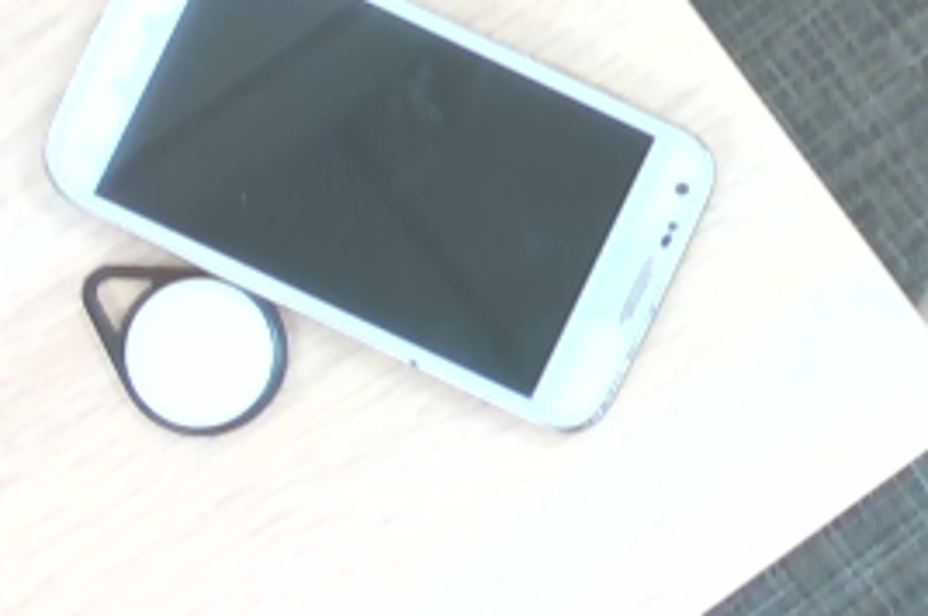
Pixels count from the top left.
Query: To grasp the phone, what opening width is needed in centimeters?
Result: 6.6cm
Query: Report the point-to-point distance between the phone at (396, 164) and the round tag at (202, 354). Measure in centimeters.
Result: 5.7cm
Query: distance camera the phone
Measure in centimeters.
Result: 43.1cm
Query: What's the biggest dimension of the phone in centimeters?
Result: 13.0cm
